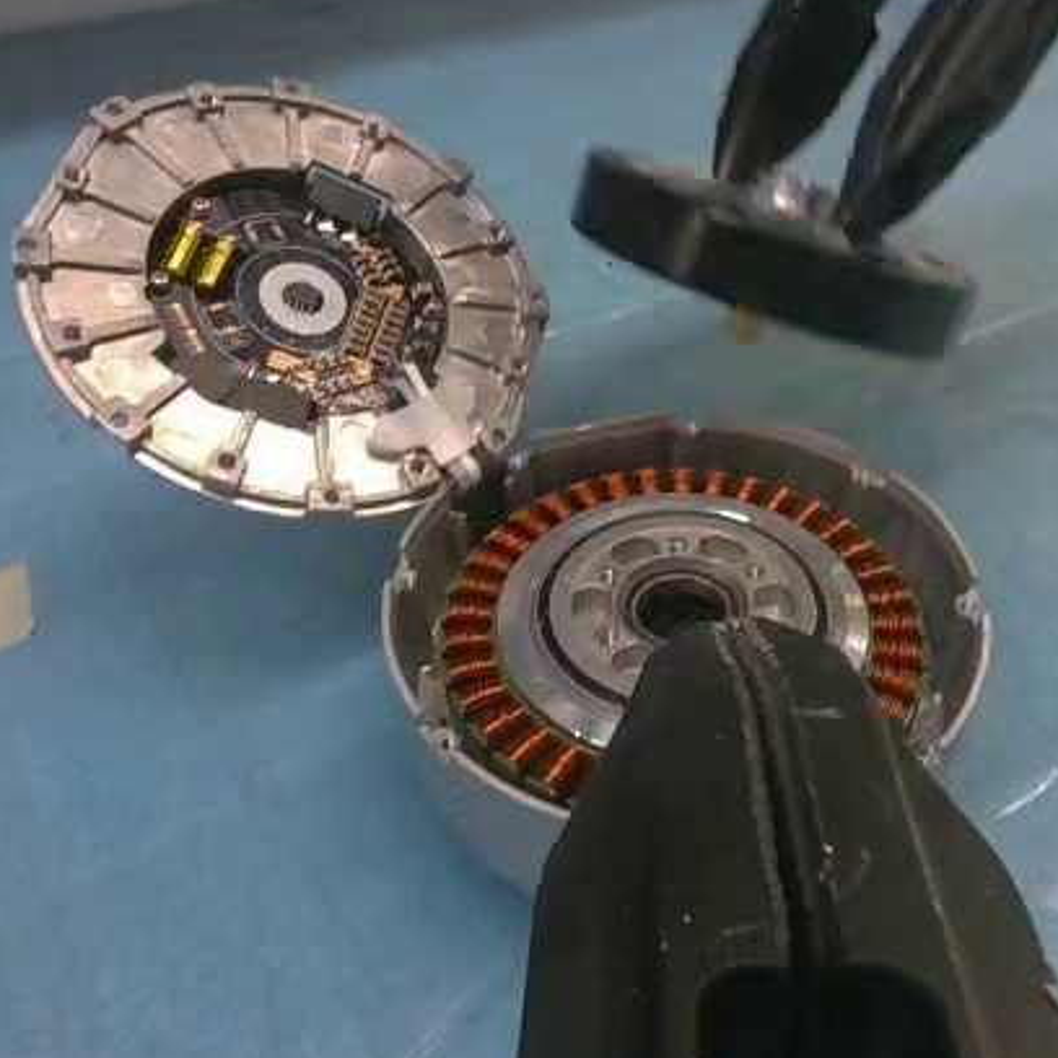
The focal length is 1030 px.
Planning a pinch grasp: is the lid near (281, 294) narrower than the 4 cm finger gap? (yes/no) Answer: no
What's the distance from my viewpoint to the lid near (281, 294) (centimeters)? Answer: around 18.9 cm
